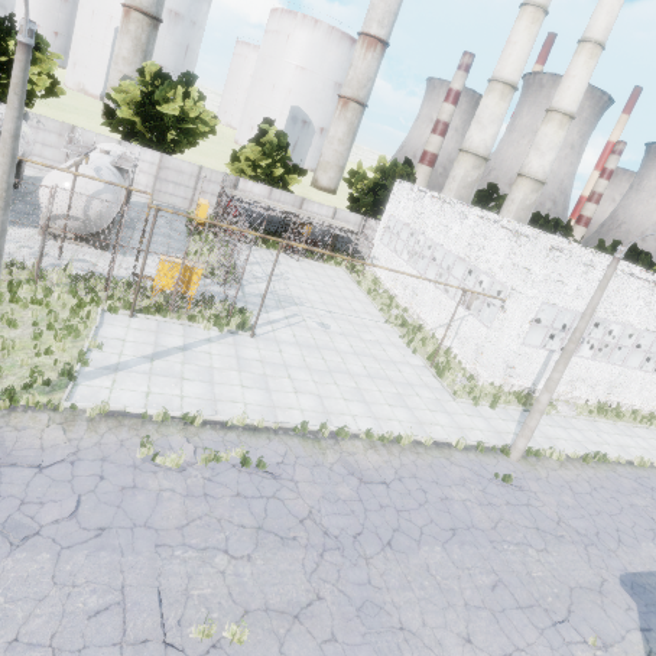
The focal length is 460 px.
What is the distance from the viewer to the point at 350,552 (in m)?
11.8

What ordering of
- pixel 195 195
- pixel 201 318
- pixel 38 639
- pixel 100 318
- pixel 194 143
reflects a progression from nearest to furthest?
pixel 38 639
pixel 100 318
pixel 201 318
pixel 195 195
pixel 194 143

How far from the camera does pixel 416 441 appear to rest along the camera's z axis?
1725cm

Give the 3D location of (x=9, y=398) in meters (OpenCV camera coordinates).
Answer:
(-8.02, 1.69, 12.48)

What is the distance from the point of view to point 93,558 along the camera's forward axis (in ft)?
31.9

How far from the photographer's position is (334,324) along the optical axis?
25.1 meters

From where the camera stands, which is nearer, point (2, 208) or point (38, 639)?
point (38, 639)

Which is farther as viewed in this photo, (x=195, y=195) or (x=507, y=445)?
(x=195, y=195)

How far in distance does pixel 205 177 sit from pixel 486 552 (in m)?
30.8

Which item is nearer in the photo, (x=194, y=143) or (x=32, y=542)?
(x=32, y=542)

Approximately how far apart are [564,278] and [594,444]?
803 cm

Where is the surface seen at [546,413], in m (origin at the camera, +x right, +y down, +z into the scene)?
(11.07, 4.24, 23.27)

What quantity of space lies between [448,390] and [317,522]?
11.4 metres

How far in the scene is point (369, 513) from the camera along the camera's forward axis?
13.2m

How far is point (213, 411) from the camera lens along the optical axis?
1499 centimetres

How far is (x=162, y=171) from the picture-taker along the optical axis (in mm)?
35189

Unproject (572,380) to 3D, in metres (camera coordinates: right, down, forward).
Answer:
(13.79, 2.88, 25.64)

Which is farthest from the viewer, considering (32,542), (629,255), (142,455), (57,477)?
(629,255)

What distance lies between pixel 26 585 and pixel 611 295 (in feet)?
84.4

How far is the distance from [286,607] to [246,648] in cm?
113

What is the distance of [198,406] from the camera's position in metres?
15.0

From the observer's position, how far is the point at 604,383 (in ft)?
87.0

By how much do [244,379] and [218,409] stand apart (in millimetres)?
2313
